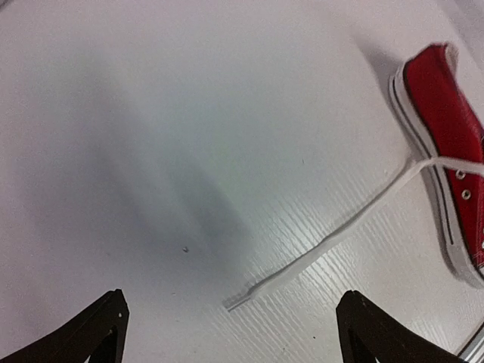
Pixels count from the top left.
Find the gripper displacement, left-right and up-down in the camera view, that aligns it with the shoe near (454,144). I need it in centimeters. 17.2 to the right and 4.5 up
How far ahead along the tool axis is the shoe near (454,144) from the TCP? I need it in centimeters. 8.7
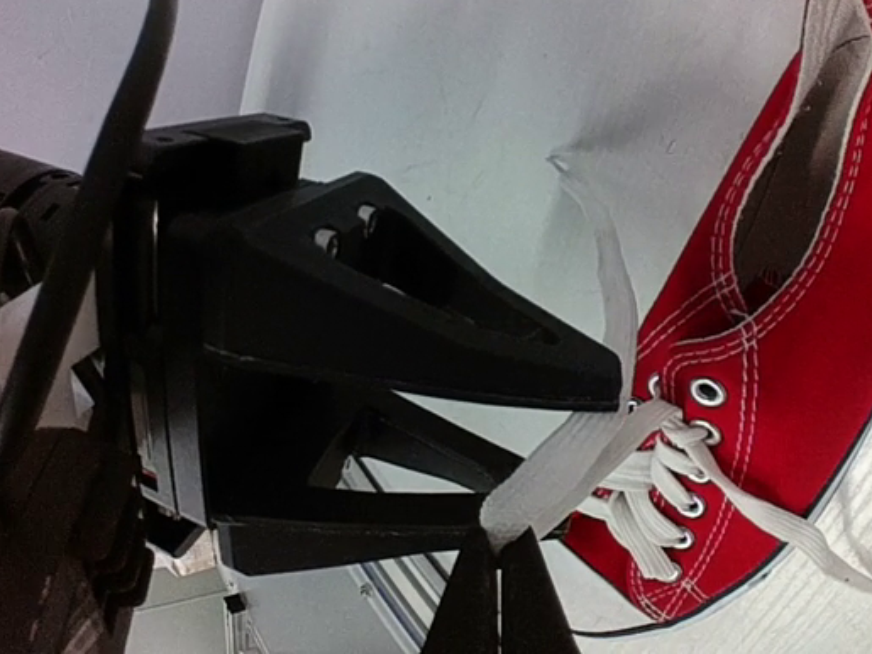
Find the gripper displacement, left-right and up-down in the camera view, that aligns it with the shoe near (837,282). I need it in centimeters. 7.6 to the right and 2.7 up
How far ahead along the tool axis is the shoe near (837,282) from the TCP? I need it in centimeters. 4.3
